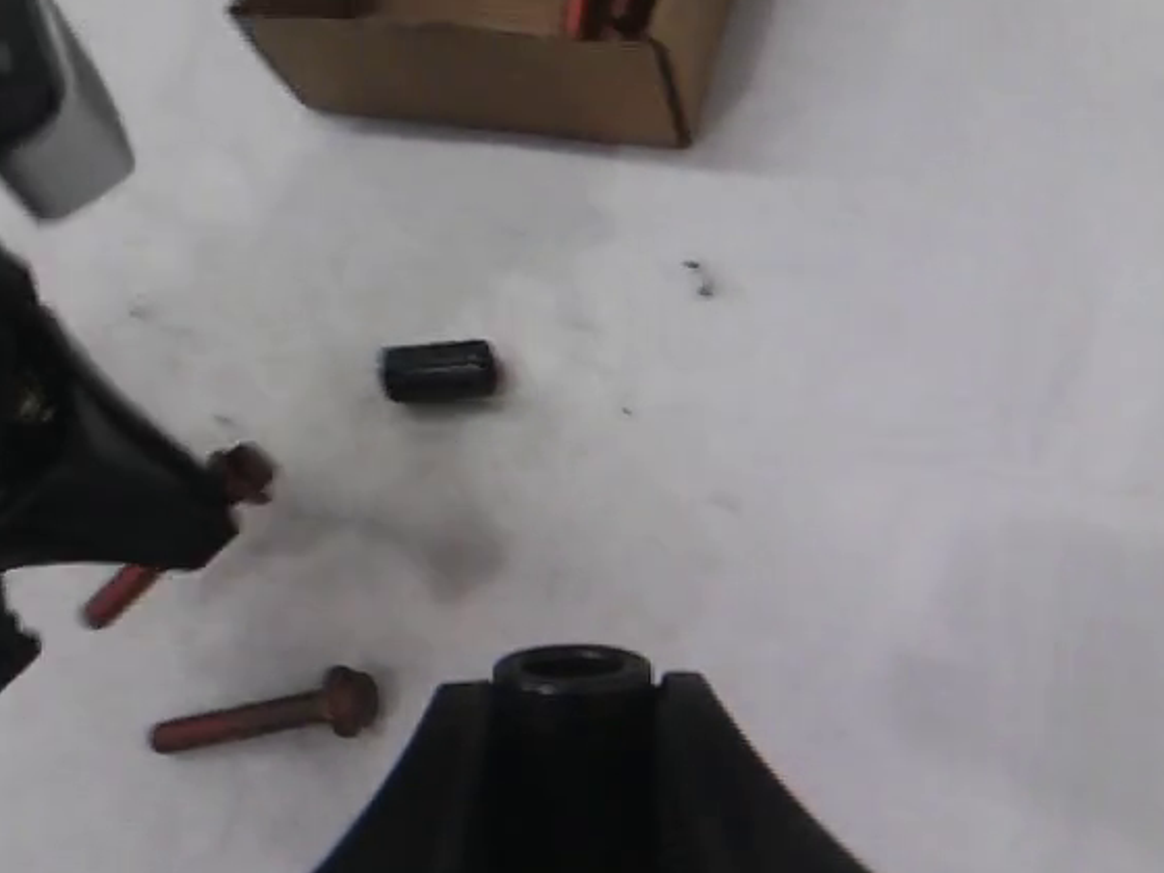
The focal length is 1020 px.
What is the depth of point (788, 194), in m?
0.300
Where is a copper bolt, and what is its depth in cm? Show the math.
Pixel: (344, 703)
Endpoints: (194, 715), (380, 698)
Size in pixels = sqrt((380 - 194)^2 + (715 - 698)^2) = 187 px
True size ≈ 5.4 cm
Distance from the camera = focal length * true size / size in pixels = 1020 * 5.4 / 187 = 29.5 cm
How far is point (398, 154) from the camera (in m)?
0.340
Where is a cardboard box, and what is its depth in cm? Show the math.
Pixel: (474, 57)
Endpoints: (271, 66), (711, 66)
Size in pixels = 711 - 271 = 440 px
True size ≈ 13.7 cm
Distance from the camera = focal length * true size / size in pixels = 1020 * 13.7 / 440 = 31.8 cm
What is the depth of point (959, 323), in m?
0.278
